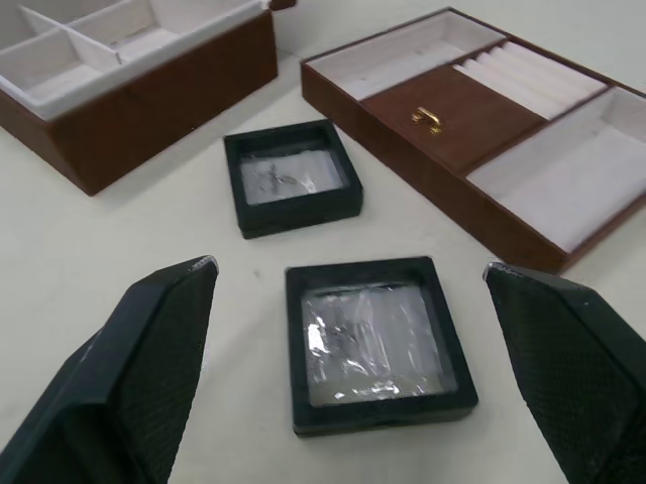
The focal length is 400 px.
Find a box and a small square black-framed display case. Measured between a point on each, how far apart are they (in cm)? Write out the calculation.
Box: pixel (523, 143), depth ≈ 21.0 cm
Small square black-framed display case: pixel (295, 180), depth ≈ 22.3 cm
Offset across the image ≈ 12.4 cm
Depth offset = 22.3 − 21.0 = 1.3 cm
Total distance = √(offset across the image² + depth offset²) = √(12.4² + 1.3²) = 12.5 cm
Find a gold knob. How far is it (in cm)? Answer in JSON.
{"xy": [422, 115], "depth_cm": 22.5}
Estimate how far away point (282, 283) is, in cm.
18.8
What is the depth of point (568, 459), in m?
0.072
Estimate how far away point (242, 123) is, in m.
0.267
